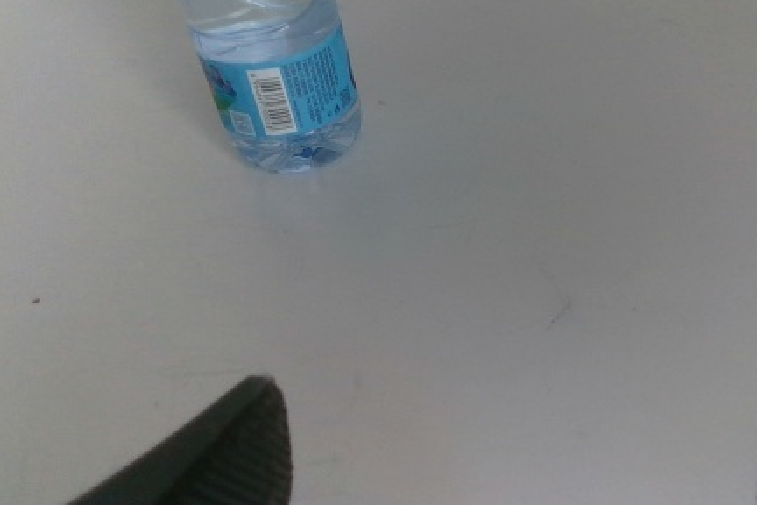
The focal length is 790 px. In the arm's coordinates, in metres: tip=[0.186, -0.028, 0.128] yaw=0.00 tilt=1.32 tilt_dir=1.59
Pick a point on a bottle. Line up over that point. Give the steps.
Bottle: at (268, 53)
Where the gripper would land: below the picture
Gap right in the picture ≈ -0.103 m
Gap up in the picture ≈ 0.243 m
Picture right, in the arm's axes = (cos(yaw), sin(yaw)) = (cos(0.00), sin(0.00)) = (1.000, 0.000)
Picture up, in the arm's axes = (-sin(yaw), cos(yaw)) = (0.000, 1.000)
Move = gap right × picture right + gap up × picture up = -0.103 × (1.000, 0.000) + 0.243 × (0.000, 1.000) = (-0.103, 0.243) m
New position = tip + move = (0.186, -0.028) + (-0.103, 0.243) = (0.083, 0.215) m
Distance to move = √((-0.103)² + 0.243²) = 0.264 m
Lined up before moving (within 0.02 m)? 0.264 ≥ 0.02, so no
